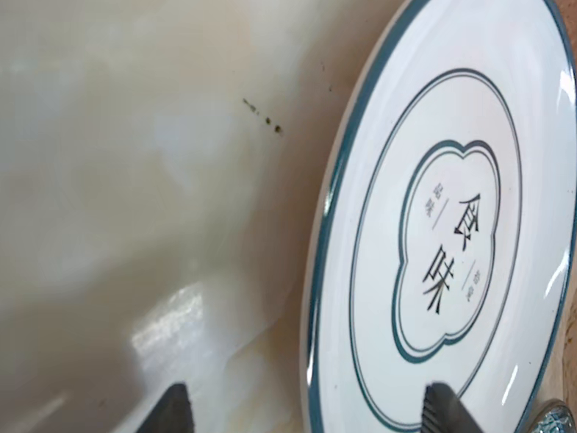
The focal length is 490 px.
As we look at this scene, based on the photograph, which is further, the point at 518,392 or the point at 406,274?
the point at 518,392

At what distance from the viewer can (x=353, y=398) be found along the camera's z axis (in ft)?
0.49

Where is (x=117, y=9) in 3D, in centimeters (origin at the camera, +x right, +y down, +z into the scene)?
(-3.0, -3.5, 8.4)

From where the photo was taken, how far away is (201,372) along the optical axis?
0.12m

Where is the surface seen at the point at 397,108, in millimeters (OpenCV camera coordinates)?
(31, -29, 135)

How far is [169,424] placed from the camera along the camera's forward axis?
88mm

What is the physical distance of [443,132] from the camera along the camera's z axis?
0.522 feet

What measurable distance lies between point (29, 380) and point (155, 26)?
0.06 m

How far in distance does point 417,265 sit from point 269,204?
66 mm

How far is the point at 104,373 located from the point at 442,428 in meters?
0.06

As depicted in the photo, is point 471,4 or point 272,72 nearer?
point 272,72

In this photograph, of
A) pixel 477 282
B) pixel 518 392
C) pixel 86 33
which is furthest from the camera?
pixel 518 392

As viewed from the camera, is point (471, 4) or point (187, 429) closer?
point (187, 429)

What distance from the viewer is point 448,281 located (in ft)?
0.59

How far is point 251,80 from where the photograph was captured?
10.7cm

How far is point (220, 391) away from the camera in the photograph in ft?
0.41

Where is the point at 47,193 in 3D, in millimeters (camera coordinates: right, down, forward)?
(-41, -4, 86)

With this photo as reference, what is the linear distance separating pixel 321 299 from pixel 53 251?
5.6 centimetres

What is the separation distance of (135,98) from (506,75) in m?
0.14

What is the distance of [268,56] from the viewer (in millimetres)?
109

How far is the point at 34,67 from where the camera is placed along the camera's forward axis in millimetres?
79

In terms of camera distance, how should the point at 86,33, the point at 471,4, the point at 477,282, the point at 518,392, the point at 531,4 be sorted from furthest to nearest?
the point at 518,392
the point at 477,282
the point at 531,4
the point at 471,4
the point at 86,33
